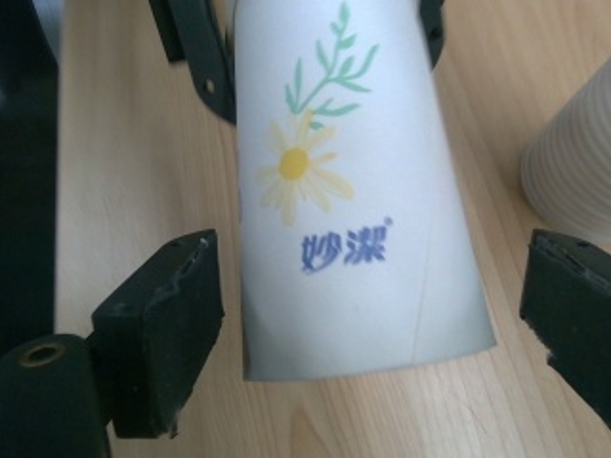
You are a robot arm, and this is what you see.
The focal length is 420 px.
**For my depth test, please say which of the spot at [358, 71] and the spot at [489, 153] is the farther object.
1: the spot at [358, 71]
2: the spot at [489, 153]**
2

**In this picture, how far from the camera is the spot at [123, 155]?
1: 35 cm
2: 82 cm
3: 53 cm
4: 23 cm**
4

**Distance from the spot at [489, 153] to the spot at [369, 170]?
1: 16 cm
2: 88 cm
3: 29 cm
4: 50 cm**
1

**camera distance: the spot at [369, 170] less than the spot at [388, 382]?
1: No
2: Yes**
2

